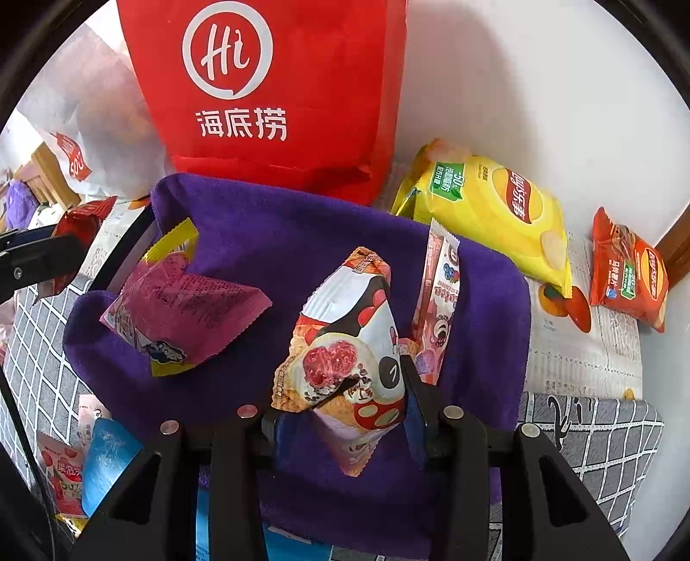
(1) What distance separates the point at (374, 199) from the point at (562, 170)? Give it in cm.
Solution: approx. 24.0 cm
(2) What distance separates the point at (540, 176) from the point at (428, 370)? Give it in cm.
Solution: approx. 27.0 cm
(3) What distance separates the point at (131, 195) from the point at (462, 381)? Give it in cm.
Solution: approx. 40.8 cm
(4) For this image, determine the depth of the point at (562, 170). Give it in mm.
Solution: approx. 212 mm
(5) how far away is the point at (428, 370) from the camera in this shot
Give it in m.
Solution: approx. 0.149 m
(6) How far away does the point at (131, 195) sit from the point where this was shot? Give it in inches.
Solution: approx. 9.4 in
